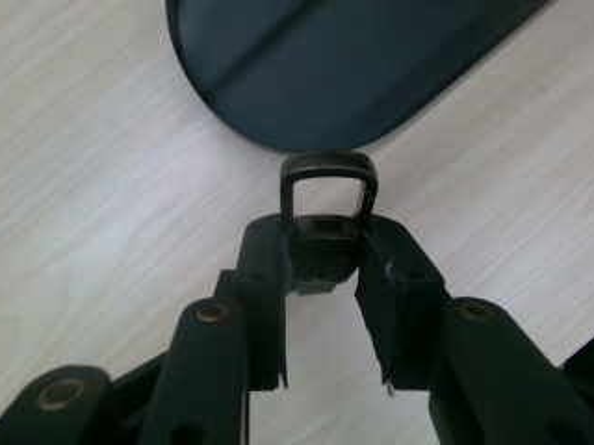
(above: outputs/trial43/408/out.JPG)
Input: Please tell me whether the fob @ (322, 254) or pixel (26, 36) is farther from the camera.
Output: Pixel (26, 36)
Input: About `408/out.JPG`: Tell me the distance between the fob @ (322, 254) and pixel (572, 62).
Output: 24.2 centimeters
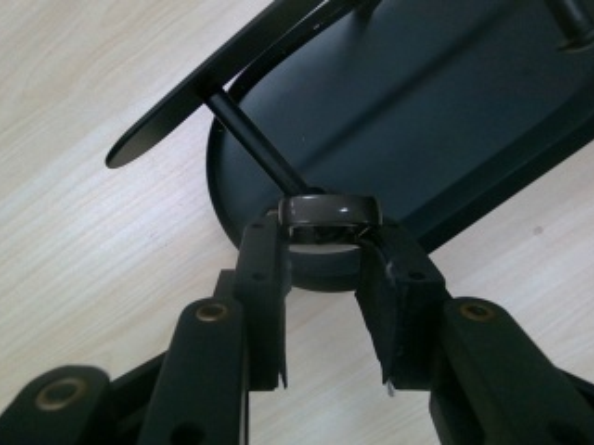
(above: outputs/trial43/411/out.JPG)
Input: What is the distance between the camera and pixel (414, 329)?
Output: 7.8 centimeters
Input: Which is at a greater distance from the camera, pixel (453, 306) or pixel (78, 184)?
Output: Pixel (78, 184)
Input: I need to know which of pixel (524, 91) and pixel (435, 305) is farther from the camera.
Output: Pixel (524, 91)
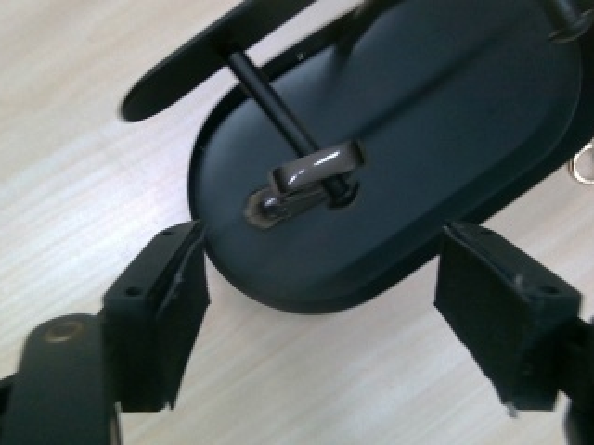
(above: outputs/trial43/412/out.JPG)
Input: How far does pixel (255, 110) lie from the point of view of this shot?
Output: 25.8 centimeters
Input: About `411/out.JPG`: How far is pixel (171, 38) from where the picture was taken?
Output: 24.6 centimeters
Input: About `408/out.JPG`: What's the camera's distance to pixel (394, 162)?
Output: 24.7 centimeters
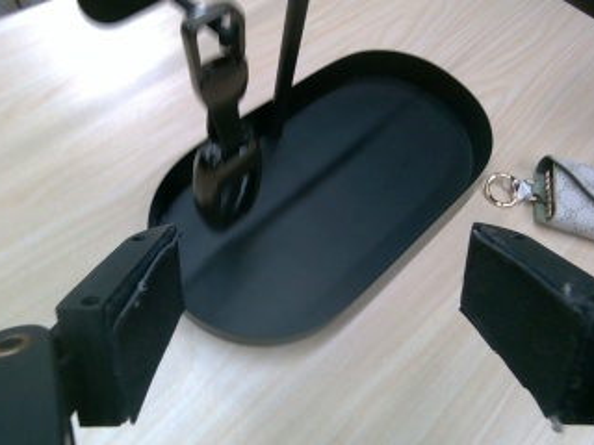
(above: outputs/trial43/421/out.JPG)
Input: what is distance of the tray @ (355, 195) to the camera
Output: 31.6 centimeters
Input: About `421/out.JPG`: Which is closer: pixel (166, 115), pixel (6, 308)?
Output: Pixel (6, 308)
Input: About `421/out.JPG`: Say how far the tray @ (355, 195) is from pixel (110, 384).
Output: 26.6 centimeters
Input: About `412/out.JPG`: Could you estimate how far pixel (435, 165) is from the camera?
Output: 27.6 centimeters
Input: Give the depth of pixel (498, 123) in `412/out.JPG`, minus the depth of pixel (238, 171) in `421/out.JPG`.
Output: 7.1 centimeters
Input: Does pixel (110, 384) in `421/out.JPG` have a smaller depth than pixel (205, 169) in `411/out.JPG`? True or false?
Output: True
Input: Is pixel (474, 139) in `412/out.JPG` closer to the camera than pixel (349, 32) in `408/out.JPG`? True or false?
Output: False
